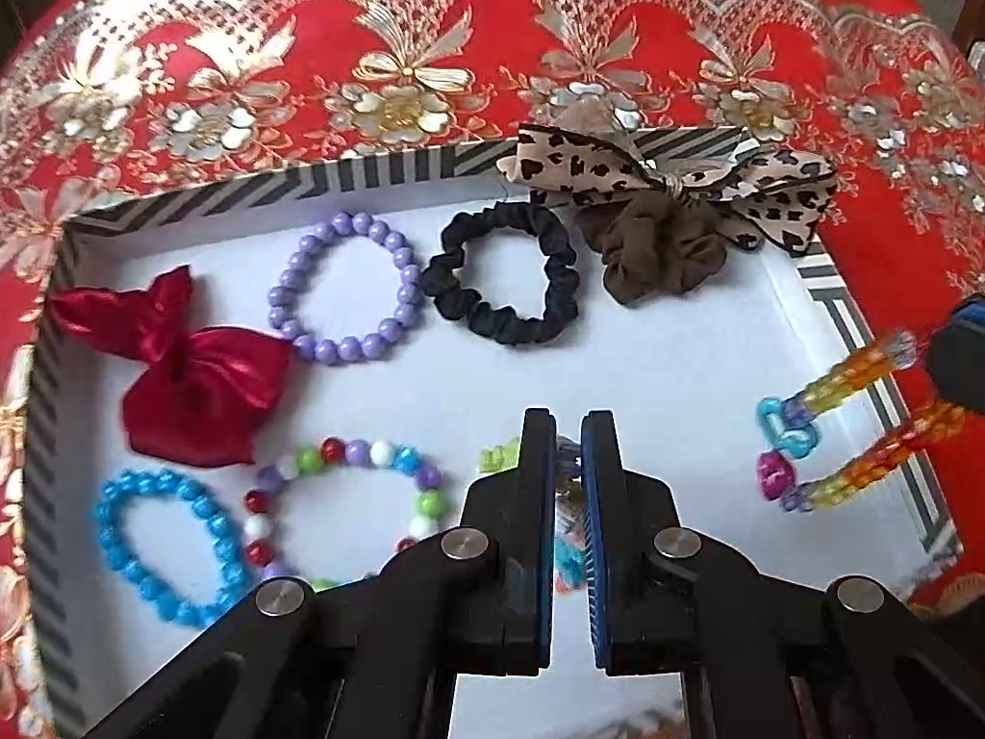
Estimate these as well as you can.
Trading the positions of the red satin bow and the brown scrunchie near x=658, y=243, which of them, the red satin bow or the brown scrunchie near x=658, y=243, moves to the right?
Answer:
the red satin bow
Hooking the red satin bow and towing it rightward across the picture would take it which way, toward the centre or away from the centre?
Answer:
toward the centre
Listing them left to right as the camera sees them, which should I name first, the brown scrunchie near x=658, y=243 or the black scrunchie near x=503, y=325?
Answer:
the black scrunchie
